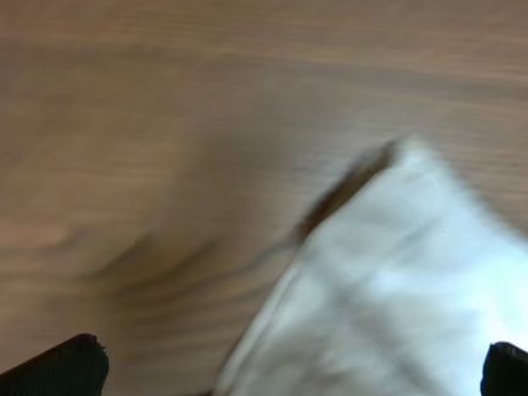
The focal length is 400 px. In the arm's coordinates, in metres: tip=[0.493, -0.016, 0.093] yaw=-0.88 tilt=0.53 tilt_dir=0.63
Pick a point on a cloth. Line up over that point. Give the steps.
Cloth: at (414, 284)
Spot straight below the gripper: (284, 300)
Error right in the picture ≈ 0.062 m
Error up in the picture ≈ 0.008 m
Picture right, in the arm's axes = (cos(yaw), sin(yaw)) = (cos(-0.88), sin(-0.88)) = (0.637, -0.771)
Picture up, in the arm's axes = (-sin(yaw), cos(yaw)) = (0.771, 0.637)
Move = error right · picture right + error up · picture up = 0.062 · (0.637, -0.771) + 0.008 · (0.771, 0.637) = (0.046, -0.043) m
Goal = tip + move = (0.493, -0.016) + (0.046, -0.043) = (0.539, -0.059) m
Distance to move = √(0.046² + (-0.043)²) = 0.063 m
Lined up before moving (within 0.02 m)? 0.063 ≥ 0.02, so no
